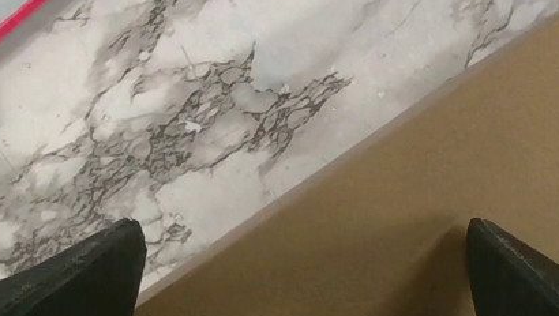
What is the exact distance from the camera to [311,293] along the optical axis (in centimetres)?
15.1

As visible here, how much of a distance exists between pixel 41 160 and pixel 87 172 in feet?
0.081

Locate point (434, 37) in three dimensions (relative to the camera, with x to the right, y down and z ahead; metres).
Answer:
(0.091, -0.071, 0.341)

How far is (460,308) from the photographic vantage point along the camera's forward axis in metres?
0.146

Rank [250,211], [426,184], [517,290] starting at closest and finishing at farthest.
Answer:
[517,290] → [426,184] → [250,211]

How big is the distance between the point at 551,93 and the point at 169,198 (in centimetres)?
22.2

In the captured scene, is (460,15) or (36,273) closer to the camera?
(36,273)

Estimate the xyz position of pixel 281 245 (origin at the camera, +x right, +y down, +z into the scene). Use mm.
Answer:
(1, 23, 154)

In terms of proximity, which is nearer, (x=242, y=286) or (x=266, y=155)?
(x=242, y=286)

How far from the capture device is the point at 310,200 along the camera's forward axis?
155 millimetres

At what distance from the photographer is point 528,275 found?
4.00 inches

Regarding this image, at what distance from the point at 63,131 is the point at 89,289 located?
0.226 metres

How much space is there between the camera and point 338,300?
0.150 metres

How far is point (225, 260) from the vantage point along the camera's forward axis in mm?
155

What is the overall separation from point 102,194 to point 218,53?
99 millimetres

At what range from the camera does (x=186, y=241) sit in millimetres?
325

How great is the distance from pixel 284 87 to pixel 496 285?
0.749 ft

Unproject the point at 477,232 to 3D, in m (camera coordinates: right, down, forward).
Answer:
(0.046, 0.017, 0.134)

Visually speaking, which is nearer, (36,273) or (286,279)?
(36,273)

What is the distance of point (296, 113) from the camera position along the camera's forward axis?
0.333m

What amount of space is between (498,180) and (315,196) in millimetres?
48

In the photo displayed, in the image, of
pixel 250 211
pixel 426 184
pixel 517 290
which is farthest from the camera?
pixel 250 211

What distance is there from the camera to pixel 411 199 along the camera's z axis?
151 millimetres
